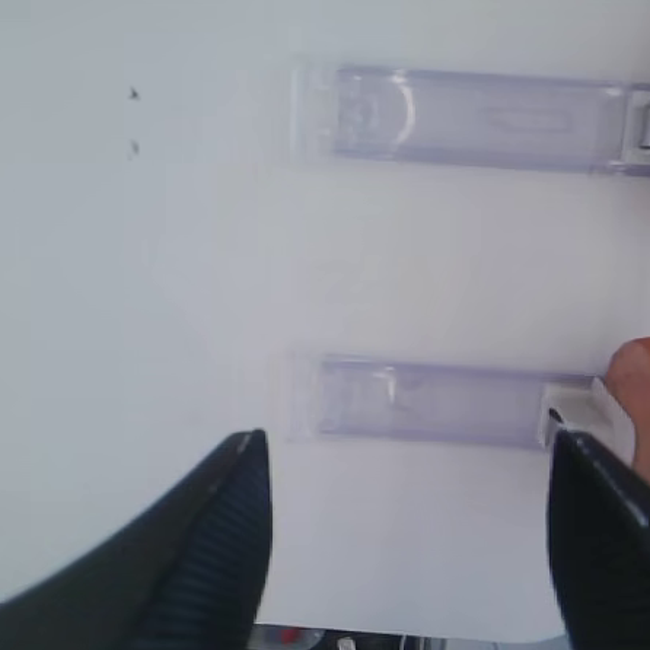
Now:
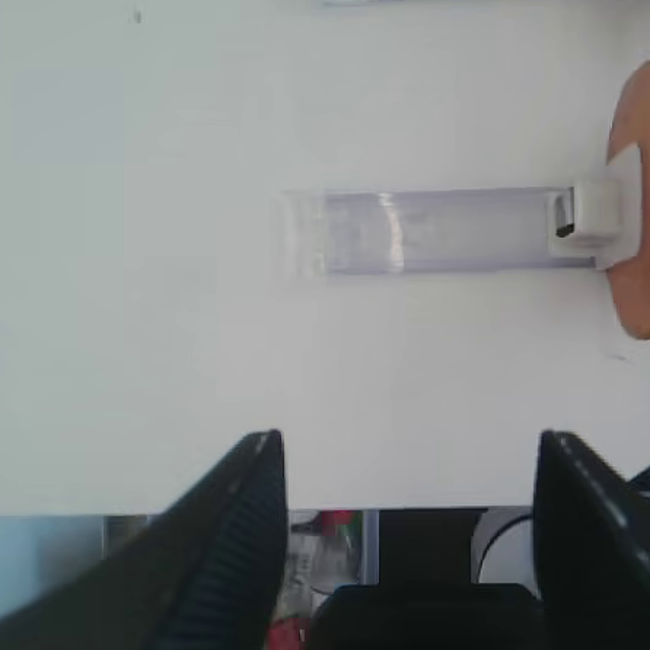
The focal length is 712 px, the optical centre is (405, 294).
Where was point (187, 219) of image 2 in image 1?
[183, 365]
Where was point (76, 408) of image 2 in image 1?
[75, 525]
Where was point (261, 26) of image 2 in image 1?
[268, 177]
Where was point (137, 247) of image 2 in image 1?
[133, 386]
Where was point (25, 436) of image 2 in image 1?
[28, 543]
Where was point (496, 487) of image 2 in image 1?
[459, 628]
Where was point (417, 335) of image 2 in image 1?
[401, 495]
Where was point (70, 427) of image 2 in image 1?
[70, 541]
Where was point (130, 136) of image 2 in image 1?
[127, 277]
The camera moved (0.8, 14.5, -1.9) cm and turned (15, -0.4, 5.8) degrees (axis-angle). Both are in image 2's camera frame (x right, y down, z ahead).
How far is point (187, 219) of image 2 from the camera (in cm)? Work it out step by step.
Match in image 1: (183, 365)
Lens distortion: small
Corrected for the turn = (183, 365) rotated by (-15, 0.4, -5.8) degrees = (192, 586)
Parallax in y = 586 - 219 = 367 px
Pixels from centre = 586 - 294 = 292 px
Depth = (focal length * move down - pixels from centre * move ahead) / parallax = (712 * 14.5 - 292 * (-1.9)) / 367 = (10324 - (-554.8)) / 367 = 10878.8 / 367 = 29.6 cm
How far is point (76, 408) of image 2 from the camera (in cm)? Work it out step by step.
Match in image 1: (75, 525)
Lens distortion: small
Corrected for the turn = (75, 525) rotated by (-15, 0.4, -5.8) degrees = (74, 793)
Parallax in y = 793 - 408 = 385 px
Pixels from centre = 793 - 294 = 499 px
Depth = (focal length * move down - pixels from centre * move ahead) / parallax = (712 * 14.5 - 499 * (-1.9)) / 385 = (10324 - (-948.1)) / 385 = 11272.1 / 385 = 29.3 cm
